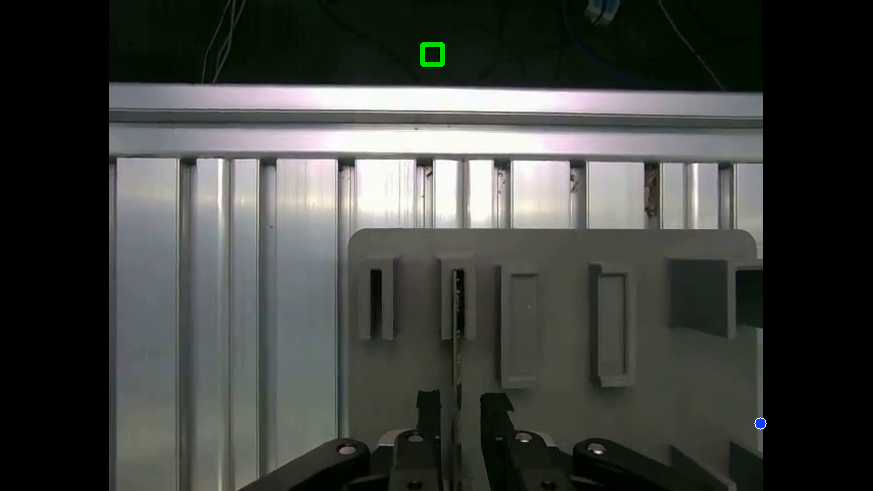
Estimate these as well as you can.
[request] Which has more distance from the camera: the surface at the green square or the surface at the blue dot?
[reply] surface at the green square
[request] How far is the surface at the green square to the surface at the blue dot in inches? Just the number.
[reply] 41.0
